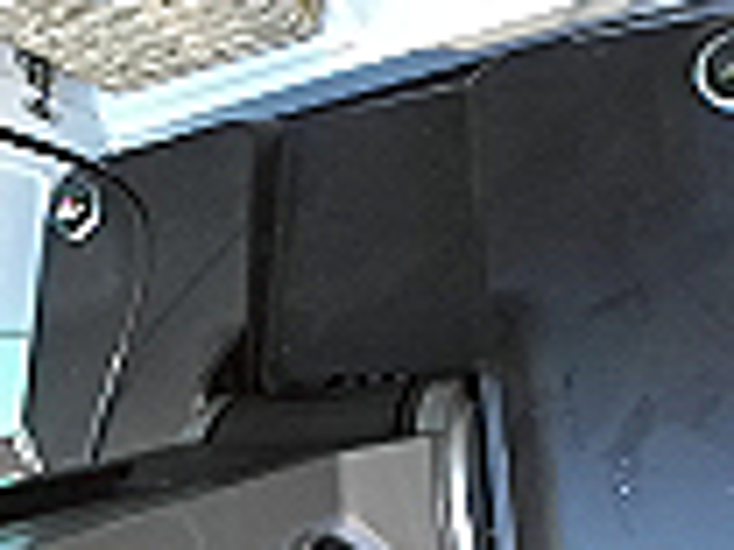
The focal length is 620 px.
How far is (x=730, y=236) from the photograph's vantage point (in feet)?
1.19

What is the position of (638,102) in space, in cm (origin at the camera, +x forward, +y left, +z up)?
(40.6, -18.2, 11.5)

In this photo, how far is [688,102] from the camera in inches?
15.45

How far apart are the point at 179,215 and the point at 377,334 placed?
205mm

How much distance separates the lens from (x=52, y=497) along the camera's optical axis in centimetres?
23.8

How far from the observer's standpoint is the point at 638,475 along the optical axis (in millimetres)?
348

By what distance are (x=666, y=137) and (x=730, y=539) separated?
246 mm

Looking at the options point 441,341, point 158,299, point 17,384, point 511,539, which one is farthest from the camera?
point 17,384

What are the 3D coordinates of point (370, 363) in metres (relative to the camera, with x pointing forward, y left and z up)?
(0.457, -0.003, -0.066)

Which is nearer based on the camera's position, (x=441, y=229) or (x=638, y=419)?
(x=638, y=419)

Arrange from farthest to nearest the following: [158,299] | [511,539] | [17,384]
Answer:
[17,384] → [158,299] → [511,539]

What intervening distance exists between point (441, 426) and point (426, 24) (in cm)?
51.5

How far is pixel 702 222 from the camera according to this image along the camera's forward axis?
0.37 m

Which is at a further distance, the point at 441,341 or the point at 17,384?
the point at 17,384

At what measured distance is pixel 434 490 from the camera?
0.30 meters

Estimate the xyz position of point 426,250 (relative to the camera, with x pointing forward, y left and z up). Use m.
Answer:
(0.471, -0.047, 0.019)

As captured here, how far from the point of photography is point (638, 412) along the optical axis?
0.36m

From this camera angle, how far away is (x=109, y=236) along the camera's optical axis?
55.6 centimetres

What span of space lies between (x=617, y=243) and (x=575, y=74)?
0.13 m

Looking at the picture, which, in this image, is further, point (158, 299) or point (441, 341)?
point (158, 299)

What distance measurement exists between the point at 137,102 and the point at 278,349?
479 mm

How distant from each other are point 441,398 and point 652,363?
135mm

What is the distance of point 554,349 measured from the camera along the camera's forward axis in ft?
1.27
